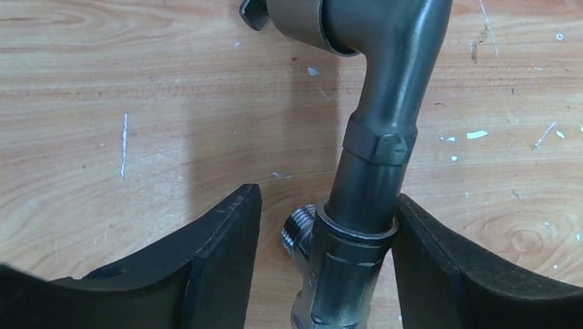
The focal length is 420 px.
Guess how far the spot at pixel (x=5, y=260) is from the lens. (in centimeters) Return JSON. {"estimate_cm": 15.0}
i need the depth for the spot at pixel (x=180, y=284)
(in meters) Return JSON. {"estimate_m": 0.074}
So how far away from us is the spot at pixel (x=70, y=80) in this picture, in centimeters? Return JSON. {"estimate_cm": 14.6}
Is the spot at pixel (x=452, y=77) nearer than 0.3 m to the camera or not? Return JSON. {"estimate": true}
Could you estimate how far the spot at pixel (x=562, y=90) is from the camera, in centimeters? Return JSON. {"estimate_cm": 16.4}
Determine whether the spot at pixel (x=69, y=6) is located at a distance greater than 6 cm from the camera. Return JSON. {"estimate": true}
